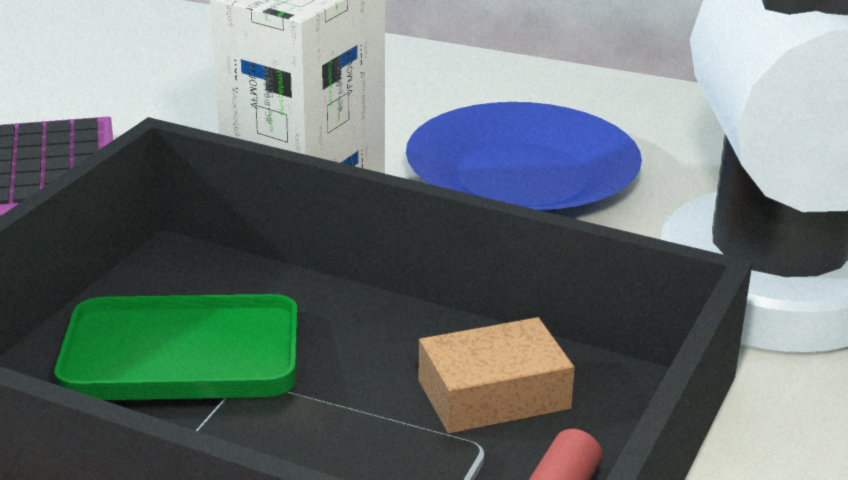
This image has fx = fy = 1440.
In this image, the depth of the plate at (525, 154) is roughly 39.9 inches.
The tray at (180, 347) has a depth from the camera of 31.0 inches.
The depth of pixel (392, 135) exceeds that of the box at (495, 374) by 12.2 inches.
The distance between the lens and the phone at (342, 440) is 28.4 inches.
